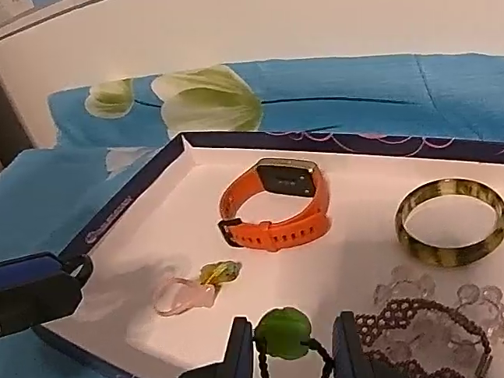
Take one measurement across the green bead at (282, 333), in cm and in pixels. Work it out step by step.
Real span ≈ 1.4 cm
Edge pixels: (282, 308), (282, 358)
Span in the image = 358 − 308 = 50 px
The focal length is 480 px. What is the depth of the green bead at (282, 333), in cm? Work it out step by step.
Depth = focal length × real span ÷ span in the image = 480 × 1.4 ÷ 50 = 13.4 cm
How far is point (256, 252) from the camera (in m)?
0.275
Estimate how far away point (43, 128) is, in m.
0.649
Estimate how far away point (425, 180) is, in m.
0.278
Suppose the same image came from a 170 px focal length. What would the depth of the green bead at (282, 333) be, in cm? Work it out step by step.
Depth = focal length × real span ÷ span in the image = 170 × 1.4 ÷ 50 = 4.8 cm
